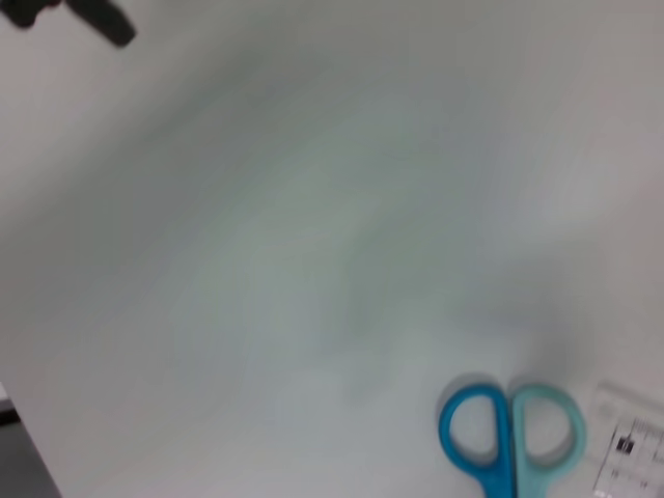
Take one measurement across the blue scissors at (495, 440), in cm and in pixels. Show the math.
Actual size ≈ 5.3 cm
Endpoints: (440, 440), (585, 440)
Size in the image = 585 − 440 = 145 px
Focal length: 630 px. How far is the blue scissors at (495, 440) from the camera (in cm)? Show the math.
Distance = focal length × actual size / size in the image = 630 × 5.3 / 145 = 23.0 cm
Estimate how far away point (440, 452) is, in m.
0.25
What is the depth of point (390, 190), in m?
0.26
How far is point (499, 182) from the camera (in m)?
0.25
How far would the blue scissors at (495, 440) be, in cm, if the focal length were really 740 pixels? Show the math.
Distance = focal length × actual size / size in the image = 740 × 5.3 / 145 = 27.0 cm
